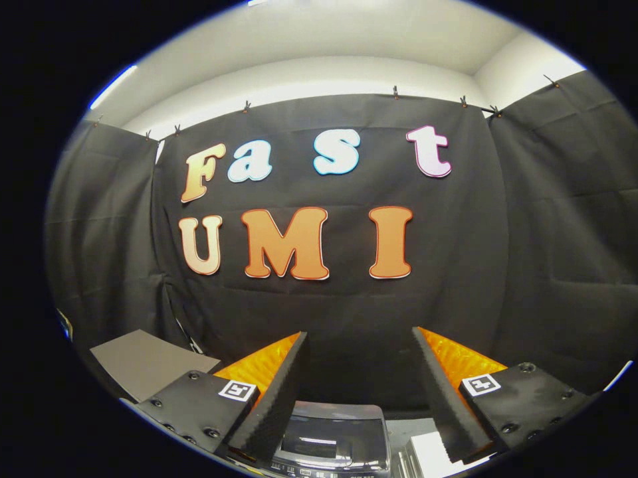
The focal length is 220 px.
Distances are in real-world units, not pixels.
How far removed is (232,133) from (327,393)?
1711 mm

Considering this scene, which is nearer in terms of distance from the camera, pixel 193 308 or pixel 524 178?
pixel 524 178

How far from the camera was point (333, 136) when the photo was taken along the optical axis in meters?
0.89

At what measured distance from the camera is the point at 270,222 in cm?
92.6

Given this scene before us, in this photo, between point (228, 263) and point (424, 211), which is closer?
point (424, 211)

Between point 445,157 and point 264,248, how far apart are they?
93.3 centimetres

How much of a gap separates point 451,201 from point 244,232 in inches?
36.08

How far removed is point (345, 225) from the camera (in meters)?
0.86

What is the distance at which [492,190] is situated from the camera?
0.73m

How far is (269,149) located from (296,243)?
539 mm

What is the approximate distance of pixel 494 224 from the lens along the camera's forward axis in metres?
0.71

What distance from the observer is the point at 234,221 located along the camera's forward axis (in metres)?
0.96

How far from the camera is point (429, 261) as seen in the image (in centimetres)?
78.7

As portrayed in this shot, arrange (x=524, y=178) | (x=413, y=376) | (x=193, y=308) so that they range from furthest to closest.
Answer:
(x=193, y=308), (x=413, y=376), (x=524, y=178)

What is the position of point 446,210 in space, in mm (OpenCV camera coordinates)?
(514, -140, 776)

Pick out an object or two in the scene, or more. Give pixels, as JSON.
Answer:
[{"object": "black cloth wall", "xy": [559, 265]}, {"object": "grey flat board", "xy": [147, 362]}, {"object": "washing machine", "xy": [333, 441]}]

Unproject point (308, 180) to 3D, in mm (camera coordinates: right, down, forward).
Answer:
(-54, -284, 904)

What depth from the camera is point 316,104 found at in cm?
92.2
